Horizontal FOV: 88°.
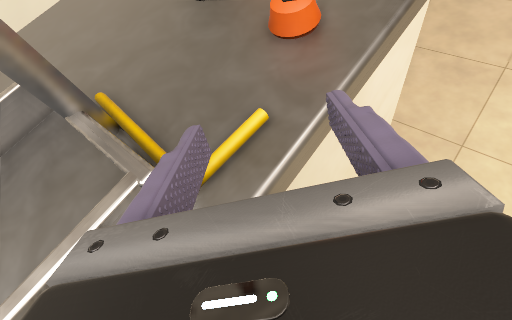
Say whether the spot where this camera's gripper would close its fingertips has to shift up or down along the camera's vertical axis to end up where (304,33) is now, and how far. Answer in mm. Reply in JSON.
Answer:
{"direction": "up", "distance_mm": 139}

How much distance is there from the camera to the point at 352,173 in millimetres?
845

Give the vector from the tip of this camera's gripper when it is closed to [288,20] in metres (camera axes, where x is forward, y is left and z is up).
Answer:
(0.151, -0.034, 0.151)

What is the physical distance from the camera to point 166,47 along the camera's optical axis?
41.3 centimetres

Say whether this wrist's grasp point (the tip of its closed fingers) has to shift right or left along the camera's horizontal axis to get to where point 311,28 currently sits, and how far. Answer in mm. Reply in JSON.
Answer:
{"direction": "right", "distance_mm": 65}

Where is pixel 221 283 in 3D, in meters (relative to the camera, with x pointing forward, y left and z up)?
(0.055, 0.007, -0.025)

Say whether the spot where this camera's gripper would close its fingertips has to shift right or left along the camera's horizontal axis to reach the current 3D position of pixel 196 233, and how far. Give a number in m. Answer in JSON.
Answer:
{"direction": "left", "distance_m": 0.022}

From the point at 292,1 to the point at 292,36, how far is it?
0.129ft

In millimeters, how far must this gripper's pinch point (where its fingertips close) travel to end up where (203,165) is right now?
50

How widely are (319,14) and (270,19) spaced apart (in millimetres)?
64

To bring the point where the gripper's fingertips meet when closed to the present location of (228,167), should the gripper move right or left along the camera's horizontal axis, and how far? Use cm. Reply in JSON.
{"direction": "left", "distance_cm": 3.5}

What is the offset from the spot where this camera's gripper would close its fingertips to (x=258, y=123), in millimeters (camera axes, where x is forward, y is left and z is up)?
(99, 4, 14)

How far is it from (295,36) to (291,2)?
0.127 feet

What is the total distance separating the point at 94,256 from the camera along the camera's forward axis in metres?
0.074

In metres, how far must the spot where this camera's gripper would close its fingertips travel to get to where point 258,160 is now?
0.093

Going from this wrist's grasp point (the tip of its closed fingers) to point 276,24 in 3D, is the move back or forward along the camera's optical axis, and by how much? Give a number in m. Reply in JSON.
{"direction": "forward", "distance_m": 0.164}

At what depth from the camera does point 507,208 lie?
3.221ft

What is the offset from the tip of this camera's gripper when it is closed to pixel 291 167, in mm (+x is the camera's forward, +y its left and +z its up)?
(92, -30, -32)

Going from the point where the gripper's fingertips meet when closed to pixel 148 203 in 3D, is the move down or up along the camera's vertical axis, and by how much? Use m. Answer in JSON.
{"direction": "down", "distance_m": 0.042}

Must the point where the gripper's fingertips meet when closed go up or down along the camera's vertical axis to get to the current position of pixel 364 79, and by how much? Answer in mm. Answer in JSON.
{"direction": "up", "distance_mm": 75}
